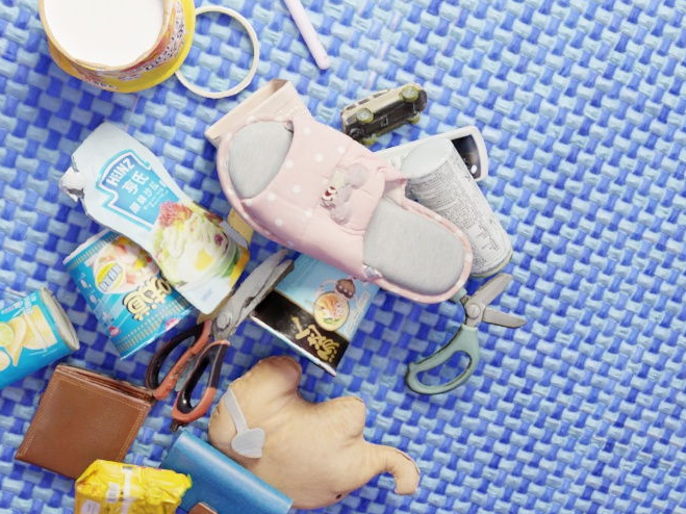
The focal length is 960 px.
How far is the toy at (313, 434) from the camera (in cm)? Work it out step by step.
Opposite edges: (245, 372), (409, 494)
True size across the view ≈ 21.2 cm
Size in the image = √((409 − 245)² + (494 − 372)²) = 204 px
Distance from the camera = focal length × true size / size in the image = 960 × 21.2 / 204 = 99.8 cm
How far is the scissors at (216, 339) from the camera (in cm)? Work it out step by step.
Opposite edges: (279, 249), (174, 431)
True size across the view ≈ 20.1 cm
Size in the image = √((279 − 174)² + (431 − 249)²) = 210 px
Distance from the camera = focal length × true size / size in the image = 960 × 20.1 / 210 = 91.9 cm
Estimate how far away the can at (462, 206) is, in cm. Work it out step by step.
Opposite edges: (418, 144), (493, 274)
True size across the view ≈ 15.1 cm
Size in the image = √((493 − 418)² + (274 − 144)²) = 150 px
Distance from the camera = focal length × true size / size in the image = 960 × 15.1 / 150 = 96.6 cm
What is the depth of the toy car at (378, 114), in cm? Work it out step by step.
Opposite edges: (342, 131), (426, 93)
True size across the view ≈ 9.1 cm
Size in the image = √((426 − 342)² + (131 − 93)²) = 92 px
Distance from the camera = focal length × true size / size in the image = 960 × 9.1 / 92 = 95.0 cm
